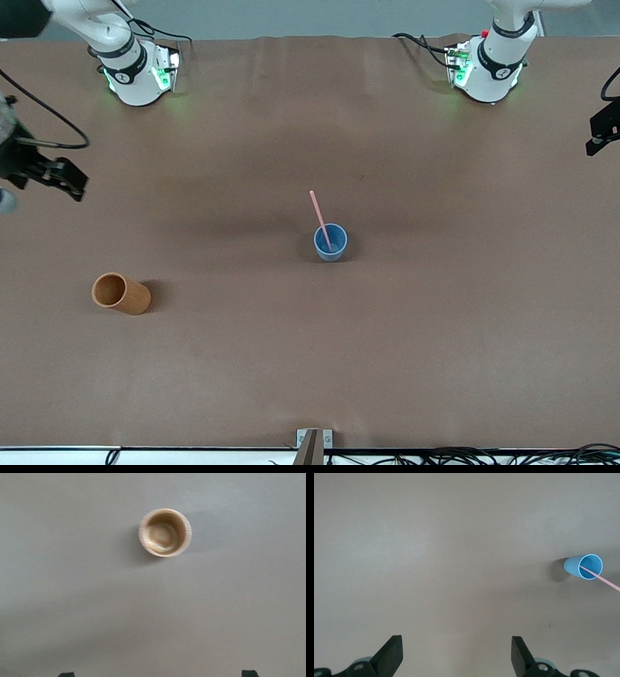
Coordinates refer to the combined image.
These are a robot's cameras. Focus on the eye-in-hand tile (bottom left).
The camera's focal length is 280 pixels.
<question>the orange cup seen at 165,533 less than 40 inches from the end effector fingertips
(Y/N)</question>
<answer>Y</answer>
